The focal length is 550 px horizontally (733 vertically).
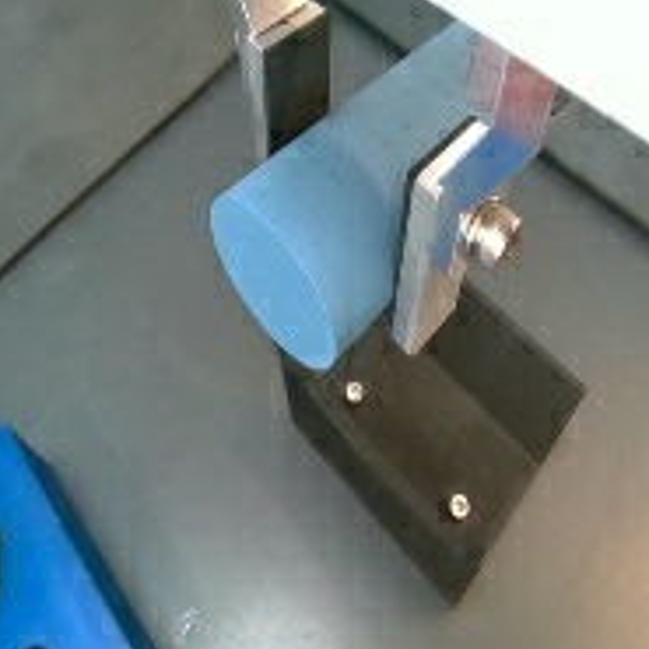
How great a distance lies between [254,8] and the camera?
0.443ft

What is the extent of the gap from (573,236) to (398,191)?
9.29 inches

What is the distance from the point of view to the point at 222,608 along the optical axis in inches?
11.70

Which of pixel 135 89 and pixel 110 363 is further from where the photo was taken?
pixel 135 89

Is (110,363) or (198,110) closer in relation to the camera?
(110,363)

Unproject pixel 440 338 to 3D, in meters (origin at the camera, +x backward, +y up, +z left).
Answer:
(-0.312, -0.006, -0.065)

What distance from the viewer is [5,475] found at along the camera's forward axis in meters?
0.286

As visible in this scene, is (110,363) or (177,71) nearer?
(110,363)

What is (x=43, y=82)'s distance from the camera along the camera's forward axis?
373 mm

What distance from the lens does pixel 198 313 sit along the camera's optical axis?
0.353 meters

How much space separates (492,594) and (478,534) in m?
0.024

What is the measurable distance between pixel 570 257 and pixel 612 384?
6.1cm

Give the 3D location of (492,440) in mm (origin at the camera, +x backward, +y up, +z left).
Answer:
(-295, -47, -91)

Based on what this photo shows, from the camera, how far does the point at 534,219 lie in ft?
1.103

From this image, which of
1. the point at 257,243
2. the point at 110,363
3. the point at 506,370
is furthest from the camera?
the point at 110,363

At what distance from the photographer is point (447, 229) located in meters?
0.116

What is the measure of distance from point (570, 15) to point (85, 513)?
0.330 metres

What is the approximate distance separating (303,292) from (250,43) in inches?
2.02

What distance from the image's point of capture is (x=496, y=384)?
0.970 ft

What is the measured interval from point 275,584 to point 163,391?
115mm

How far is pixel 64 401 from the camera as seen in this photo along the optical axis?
0.350 m

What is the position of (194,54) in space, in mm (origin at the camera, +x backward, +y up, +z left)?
(-415, 151, 97)

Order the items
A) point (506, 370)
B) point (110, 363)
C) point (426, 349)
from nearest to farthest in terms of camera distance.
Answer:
point (506, 370)
point (426, 349)
point (110, 363)
